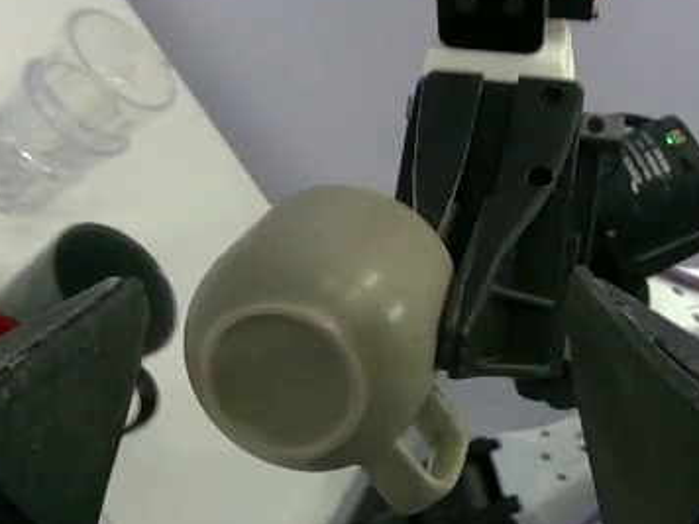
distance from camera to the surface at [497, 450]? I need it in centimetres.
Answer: 58.1 centimetres
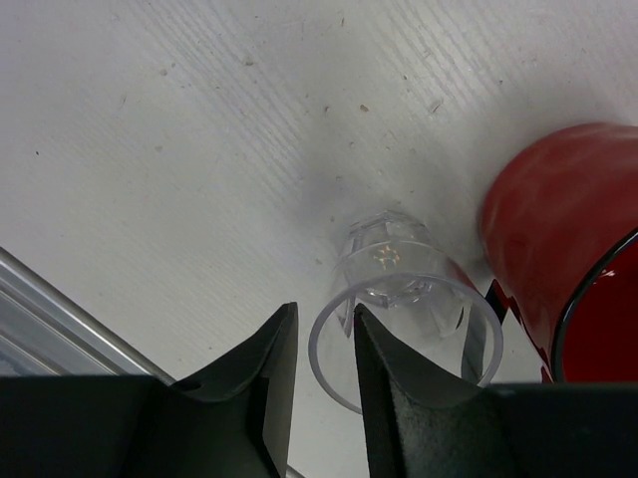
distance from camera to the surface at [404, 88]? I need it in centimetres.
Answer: 15.6 centimetres
